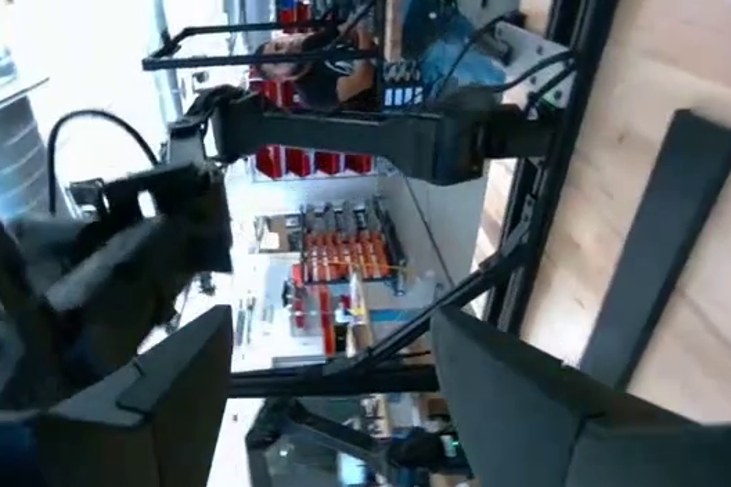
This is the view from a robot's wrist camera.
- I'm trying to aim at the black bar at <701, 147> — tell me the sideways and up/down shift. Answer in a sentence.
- To aim the arm at the black bar at <701, 147>, jog it 25.4 centimeters right and 1.5 centimeters up.
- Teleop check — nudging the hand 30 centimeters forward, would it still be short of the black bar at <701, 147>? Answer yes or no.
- No.
